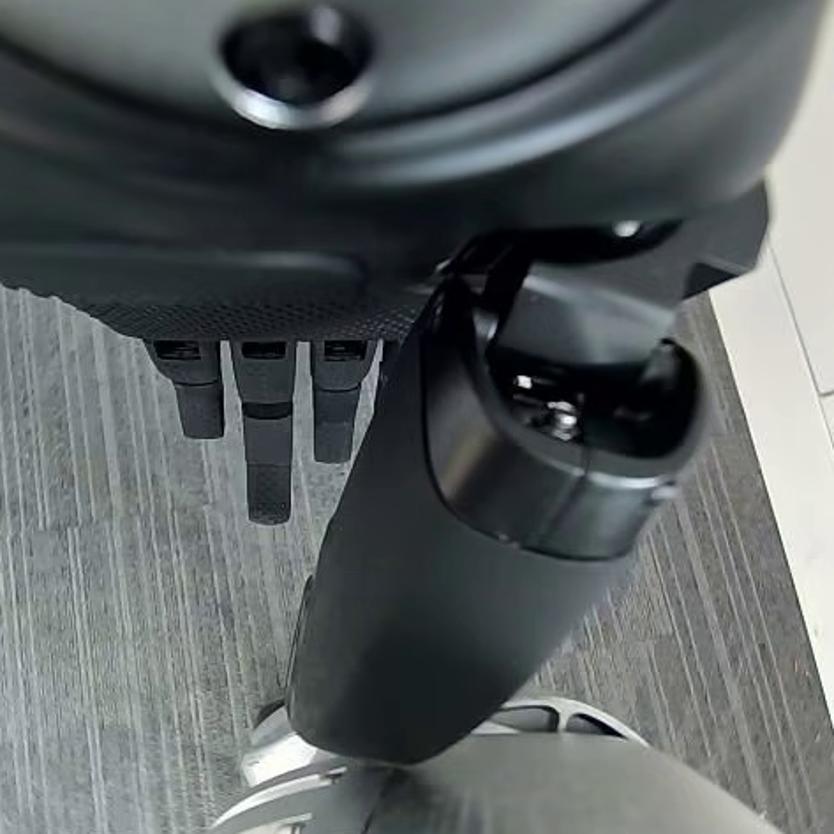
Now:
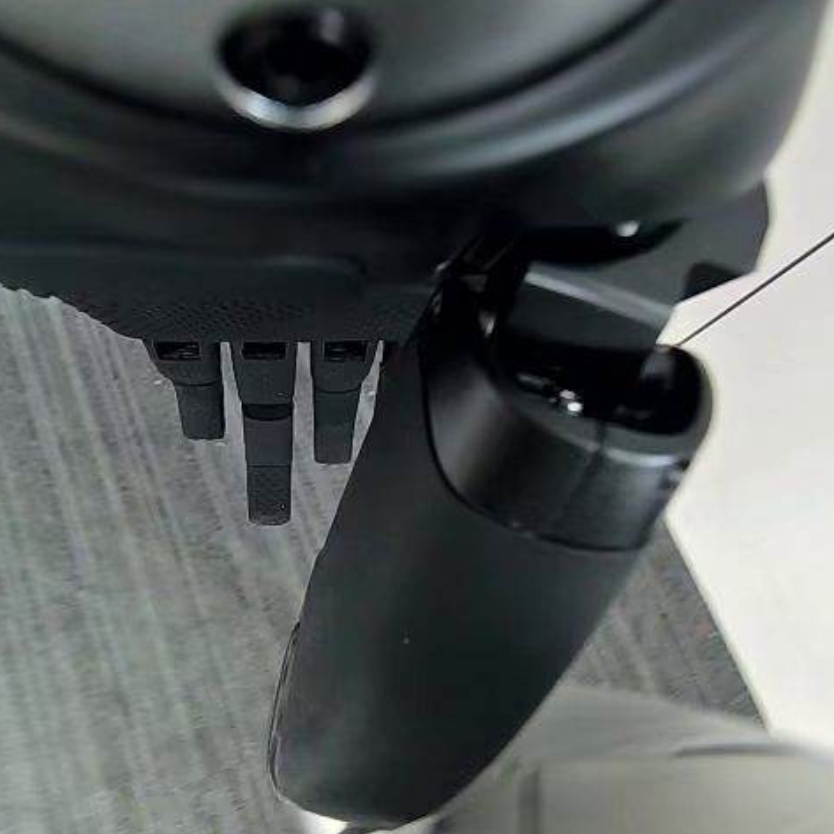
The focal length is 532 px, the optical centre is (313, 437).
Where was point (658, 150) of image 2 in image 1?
on the gripper
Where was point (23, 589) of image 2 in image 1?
[146, 491]
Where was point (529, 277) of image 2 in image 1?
on the gripper
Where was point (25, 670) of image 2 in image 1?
[139, 563]
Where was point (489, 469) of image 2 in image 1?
on the gripper
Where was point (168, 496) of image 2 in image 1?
[286, 432]
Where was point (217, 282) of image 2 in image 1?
on the gripper
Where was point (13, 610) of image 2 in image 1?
[134, 508]
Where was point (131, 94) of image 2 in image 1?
on the gripper
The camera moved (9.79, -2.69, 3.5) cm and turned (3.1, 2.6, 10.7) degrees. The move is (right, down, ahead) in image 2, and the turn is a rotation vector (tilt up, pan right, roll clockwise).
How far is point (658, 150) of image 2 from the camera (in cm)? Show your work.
Match in image 1: it moves with the camera, so can't triangulate
Estimated depth ≈ 4.9 cm
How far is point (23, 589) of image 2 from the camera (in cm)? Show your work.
Match in image 1: (146, 491)
Lens distortion: small
Corrected for the turn = (146, 491) rotated by (-3.1, -2.6, -10.7) degrees = (134, 554)
Shift in x = 134 − 23 = 111 px
Pixels from centre = 134 − 313 = -179 px
Depth = (focal length × move right − pixels from centre × move ahead) ÷ shift = (532 × 9.79 − (-179) × 3.5) ÷ 111 = (5208.28 − (-626.5)) ÷ 111 = 5834.78 ÷ 111 = 52.6 cm
